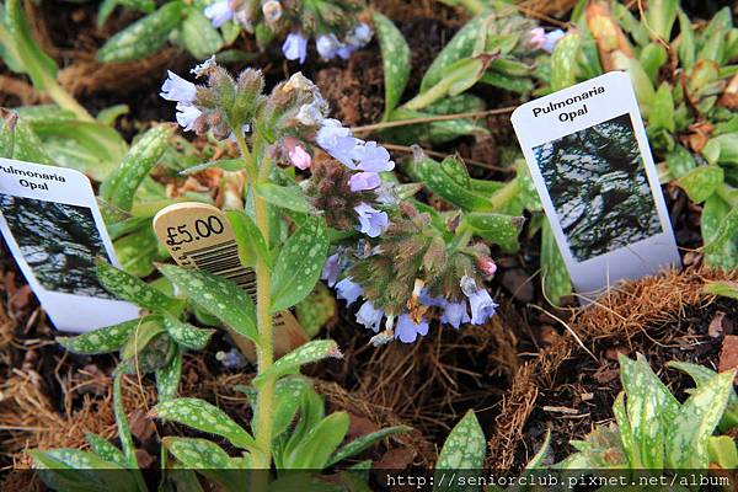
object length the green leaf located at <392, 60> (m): 0.051
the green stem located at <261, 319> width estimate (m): 0.006
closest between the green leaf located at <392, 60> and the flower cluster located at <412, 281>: flower cluster
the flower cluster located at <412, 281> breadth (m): 0.072
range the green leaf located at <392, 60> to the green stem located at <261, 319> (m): 0.198
